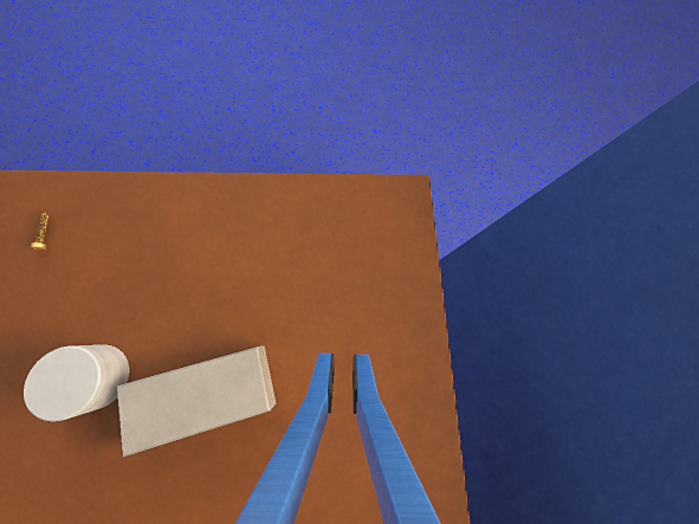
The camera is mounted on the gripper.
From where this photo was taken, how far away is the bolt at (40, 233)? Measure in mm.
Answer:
approx. 262 mm
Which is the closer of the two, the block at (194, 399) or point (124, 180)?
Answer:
the block at (194, 399)
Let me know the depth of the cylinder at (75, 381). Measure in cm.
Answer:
approx. 20.7 cm
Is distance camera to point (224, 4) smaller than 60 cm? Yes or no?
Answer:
no
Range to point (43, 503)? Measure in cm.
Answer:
approx. 21.1 cm
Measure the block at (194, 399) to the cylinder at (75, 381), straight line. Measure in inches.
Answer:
approx. 3.6 in
